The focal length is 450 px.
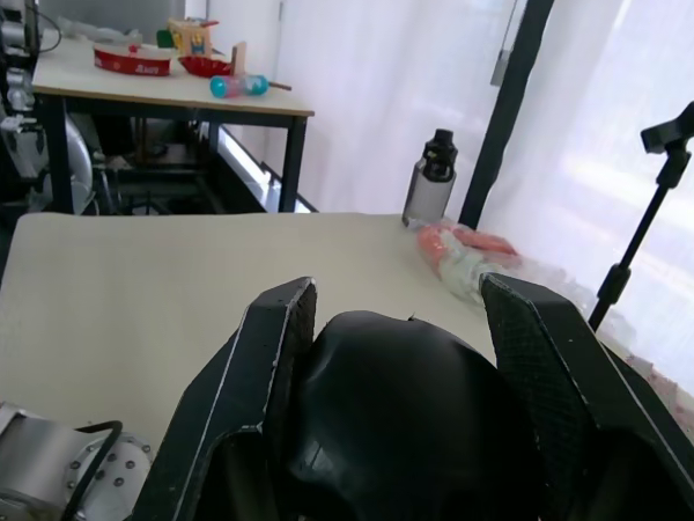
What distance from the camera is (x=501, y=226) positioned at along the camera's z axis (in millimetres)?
1031

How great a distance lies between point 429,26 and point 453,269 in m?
0.817

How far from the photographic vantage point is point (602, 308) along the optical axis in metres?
0.574

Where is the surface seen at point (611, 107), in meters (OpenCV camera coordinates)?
(0.484, -0.281, 0.807)

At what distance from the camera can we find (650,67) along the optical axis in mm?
749

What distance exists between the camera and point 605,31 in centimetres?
81.0

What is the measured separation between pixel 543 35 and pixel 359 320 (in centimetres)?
104.2

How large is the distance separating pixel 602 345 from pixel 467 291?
0.639m

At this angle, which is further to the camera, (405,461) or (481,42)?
(481,42)

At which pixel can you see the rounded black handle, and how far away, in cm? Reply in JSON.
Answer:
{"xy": [406, 404], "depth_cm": 6.7}

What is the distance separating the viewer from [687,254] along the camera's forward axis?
0.704 meters

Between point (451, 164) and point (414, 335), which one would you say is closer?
point (414, 335)

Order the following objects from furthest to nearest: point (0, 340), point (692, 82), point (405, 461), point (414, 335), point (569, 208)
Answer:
point (569, 208) → point (692, 82) → point (0, 340) → point (414, 335) → point (405, 461)

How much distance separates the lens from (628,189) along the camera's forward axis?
784mm

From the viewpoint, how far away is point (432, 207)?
0.881 meters

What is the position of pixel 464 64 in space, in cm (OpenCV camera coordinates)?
(29.2, -48.6, 110.5)

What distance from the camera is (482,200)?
1.058 m

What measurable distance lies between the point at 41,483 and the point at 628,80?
965 millimetres
